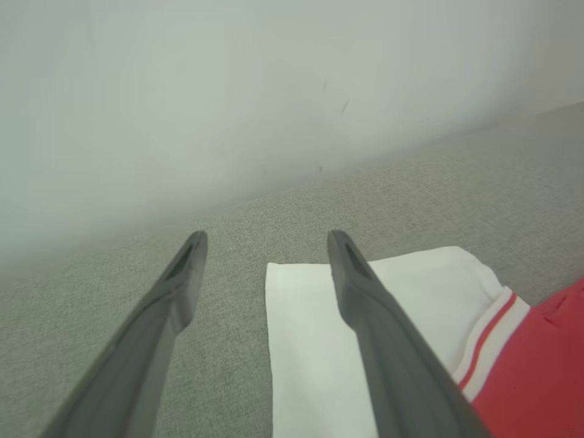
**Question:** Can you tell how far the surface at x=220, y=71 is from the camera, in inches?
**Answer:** 12.2 in

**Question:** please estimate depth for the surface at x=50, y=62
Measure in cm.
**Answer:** 23.5 cm

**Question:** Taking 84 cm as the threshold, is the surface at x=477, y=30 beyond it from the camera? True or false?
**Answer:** False

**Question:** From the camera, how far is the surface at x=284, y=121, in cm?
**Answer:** 38.2 cm

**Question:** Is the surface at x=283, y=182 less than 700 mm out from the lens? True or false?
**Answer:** True

